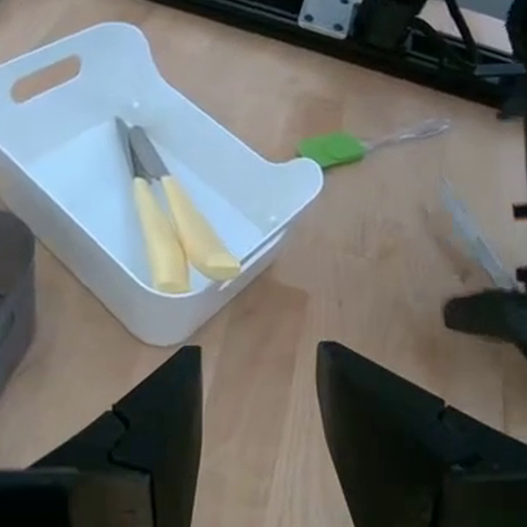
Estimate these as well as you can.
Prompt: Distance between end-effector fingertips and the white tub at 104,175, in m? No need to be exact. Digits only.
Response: 0.29

